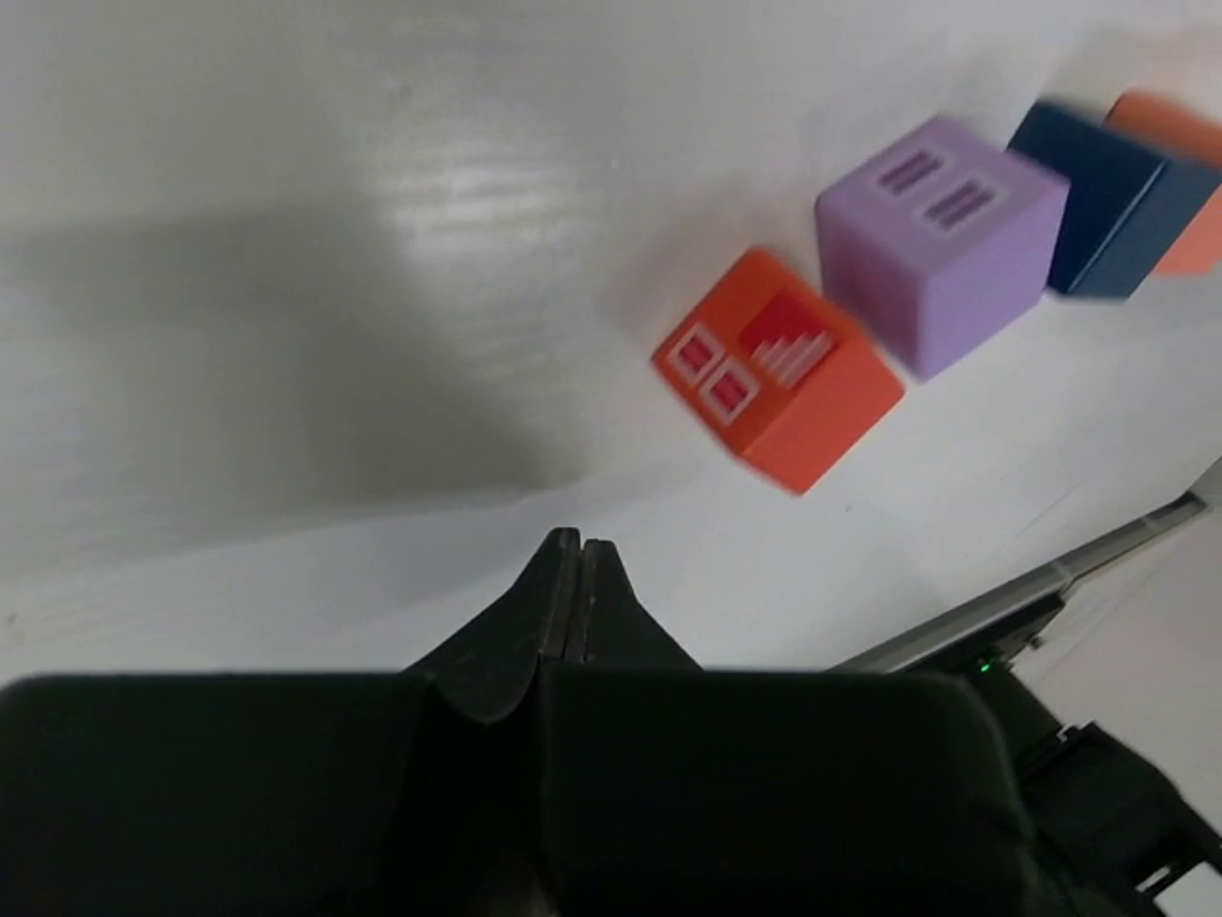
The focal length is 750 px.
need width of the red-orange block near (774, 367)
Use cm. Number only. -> 4.0
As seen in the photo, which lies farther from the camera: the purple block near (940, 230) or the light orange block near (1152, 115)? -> light orange block
